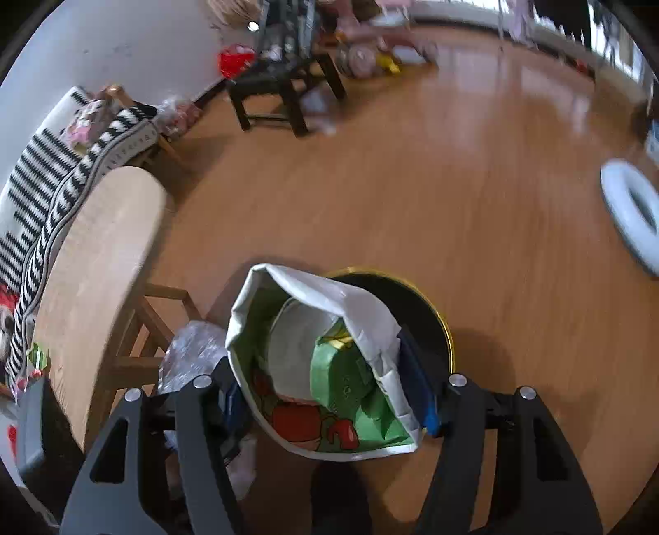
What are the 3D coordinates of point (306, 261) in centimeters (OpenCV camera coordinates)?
(-6.4, -2.1, 66.3)

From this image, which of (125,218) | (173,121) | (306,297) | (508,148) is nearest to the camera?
(306,297)

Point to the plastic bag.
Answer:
(194, 354)

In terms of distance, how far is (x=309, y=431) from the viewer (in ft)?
0.315

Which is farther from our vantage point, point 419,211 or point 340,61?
point 340,61

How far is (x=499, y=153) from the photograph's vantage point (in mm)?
657

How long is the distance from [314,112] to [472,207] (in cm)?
81.0

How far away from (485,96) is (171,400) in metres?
1.383

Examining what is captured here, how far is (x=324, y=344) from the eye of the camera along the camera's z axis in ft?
0.277

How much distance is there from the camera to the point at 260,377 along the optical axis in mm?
94

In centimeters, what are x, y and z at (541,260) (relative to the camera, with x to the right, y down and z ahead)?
(55.1, -2.5, 49.0)

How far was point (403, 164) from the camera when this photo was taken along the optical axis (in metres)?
0.724

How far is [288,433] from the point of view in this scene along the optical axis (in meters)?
0.092

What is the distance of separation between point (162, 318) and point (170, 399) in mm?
857

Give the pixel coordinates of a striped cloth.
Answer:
[54,194]

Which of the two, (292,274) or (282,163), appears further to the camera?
(282,163)

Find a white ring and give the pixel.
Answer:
[630,214]

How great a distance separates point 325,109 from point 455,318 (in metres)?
0.994

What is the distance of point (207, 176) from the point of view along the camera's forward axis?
0.987 meters

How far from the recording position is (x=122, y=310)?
17.8 cm
